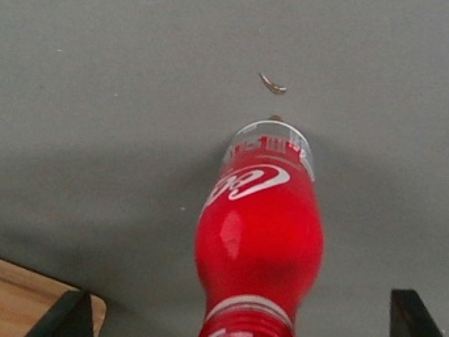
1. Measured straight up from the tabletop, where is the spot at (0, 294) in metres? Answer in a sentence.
It's 0.034 m up.
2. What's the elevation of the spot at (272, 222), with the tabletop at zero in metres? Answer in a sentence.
It's 0.124 m up.
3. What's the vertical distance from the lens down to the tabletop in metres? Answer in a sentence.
It's 0.293 m up.
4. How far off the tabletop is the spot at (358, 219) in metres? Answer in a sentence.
It's 0.000 m up.
